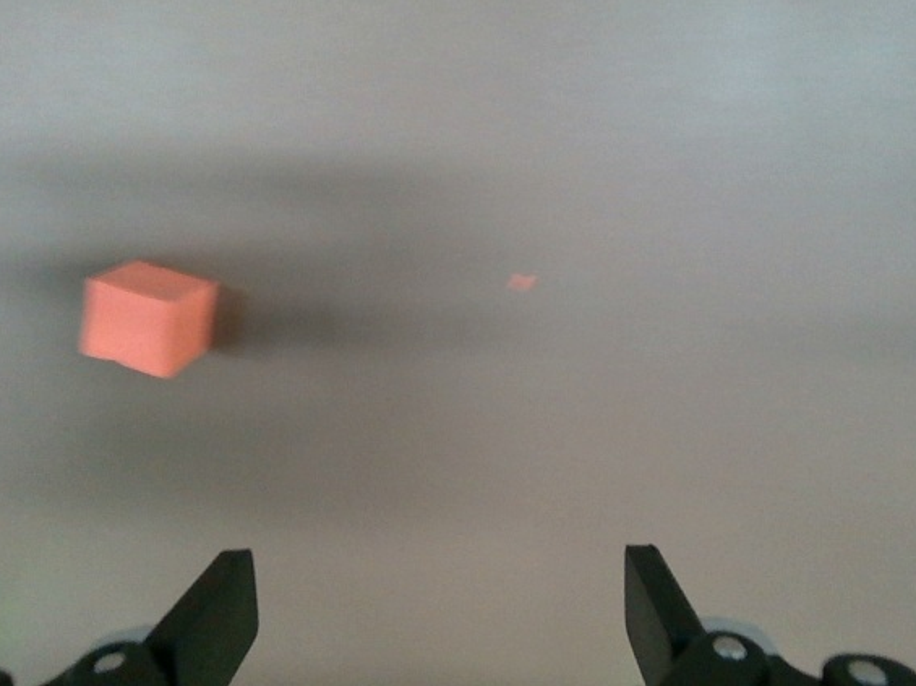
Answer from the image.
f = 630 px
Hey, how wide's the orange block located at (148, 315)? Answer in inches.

about 3.5 in

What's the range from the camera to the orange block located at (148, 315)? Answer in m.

about 0.419 m

